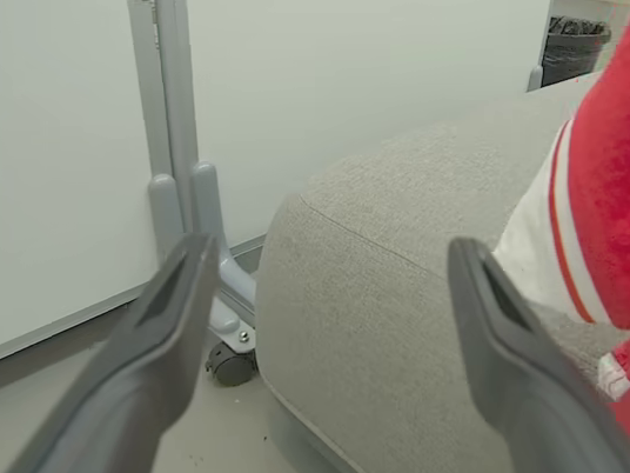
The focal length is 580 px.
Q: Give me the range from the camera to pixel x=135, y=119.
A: approximately 28.9 in
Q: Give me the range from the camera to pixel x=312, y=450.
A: approximately 26.9 in
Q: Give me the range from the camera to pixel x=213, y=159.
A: approximately 33.0 in
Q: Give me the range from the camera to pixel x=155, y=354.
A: approximately 3.1 in
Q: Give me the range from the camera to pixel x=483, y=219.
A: approximately 17.8 in
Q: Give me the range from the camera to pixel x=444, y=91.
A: approximately 45.0 in
